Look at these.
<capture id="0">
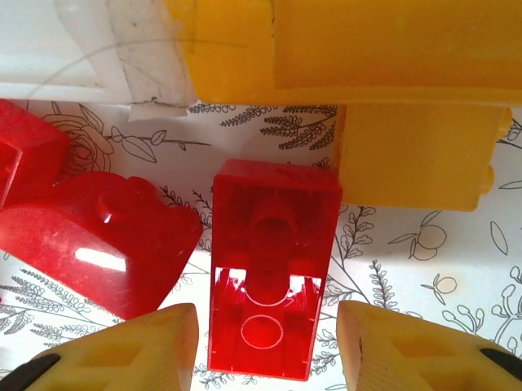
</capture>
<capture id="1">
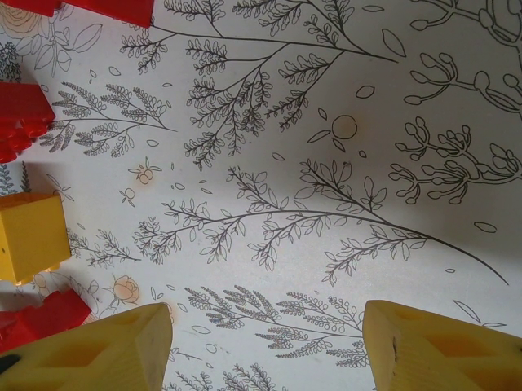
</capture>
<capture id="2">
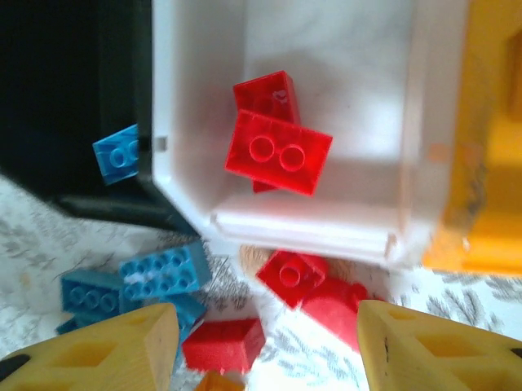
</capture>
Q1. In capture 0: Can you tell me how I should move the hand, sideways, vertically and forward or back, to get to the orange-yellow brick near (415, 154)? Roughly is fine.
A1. 0.04 m right, 0.05 m up and 0.01 m forward from the fingertips.

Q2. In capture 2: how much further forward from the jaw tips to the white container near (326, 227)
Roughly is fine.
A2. That'd be 0.07 m.

